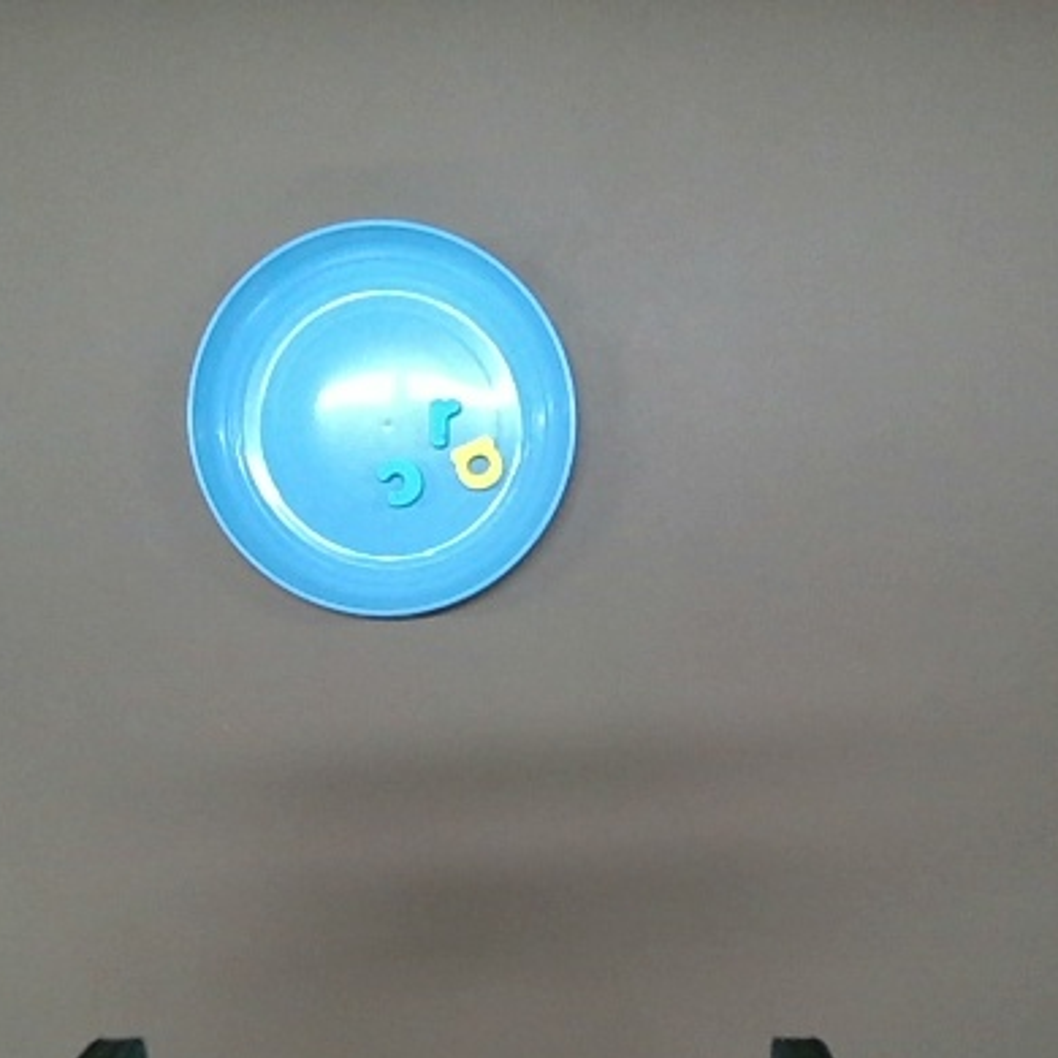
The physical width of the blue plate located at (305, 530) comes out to 20 cm.
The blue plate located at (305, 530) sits 55 cm from the camera.
